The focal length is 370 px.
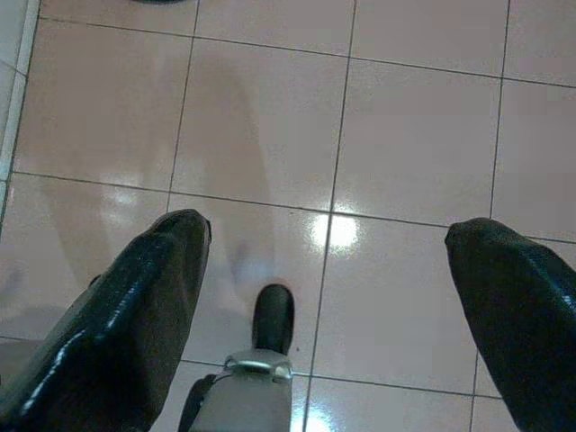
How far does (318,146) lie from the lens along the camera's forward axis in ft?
2.24

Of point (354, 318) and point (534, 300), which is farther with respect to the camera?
point (354, 318)

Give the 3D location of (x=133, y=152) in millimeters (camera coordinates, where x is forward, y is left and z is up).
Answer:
(671, 284, 109)

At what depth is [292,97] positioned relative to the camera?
2.259ft

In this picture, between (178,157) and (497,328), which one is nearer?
(497,328)

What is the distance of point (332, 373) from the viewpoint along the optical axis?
66.2 centimetres

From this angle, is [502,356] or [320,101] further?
[320,101]

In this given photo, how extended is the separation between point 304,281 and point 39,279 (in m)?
0.47

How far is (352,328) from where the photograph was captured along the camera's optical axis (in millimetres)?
671

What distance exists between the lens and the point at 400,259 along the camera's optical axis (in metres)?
0.68

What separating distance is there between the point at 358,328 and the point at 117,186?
510mm

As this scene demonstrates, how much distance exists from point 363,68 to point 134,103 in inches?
17.05

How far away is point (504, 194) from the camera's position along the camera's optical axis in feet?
2.26

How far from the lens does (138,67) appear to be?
26.92 inches

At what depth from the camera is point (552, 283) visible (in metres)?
0.06

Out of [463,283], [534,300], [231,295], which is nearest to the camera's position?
[534,300]

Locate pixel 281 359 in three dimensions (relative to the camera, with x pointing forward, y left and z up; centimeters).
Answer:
(53.2, 1.1, -21.4)

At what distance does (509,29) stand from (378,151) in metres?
0.36

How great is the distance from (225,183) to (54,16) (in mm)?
445

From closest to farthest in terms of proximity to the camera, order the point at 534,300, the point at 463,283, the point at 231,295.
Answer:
the point at 534,300 < the point at 463,283 < the point at 231,295

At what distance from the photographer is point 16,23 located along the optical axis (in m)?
0.68

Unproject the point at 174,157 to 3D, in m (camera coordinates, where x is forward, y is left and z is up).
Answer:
(0.673, 0.210, 0.100)

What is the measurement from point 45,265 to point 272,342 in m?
0.43
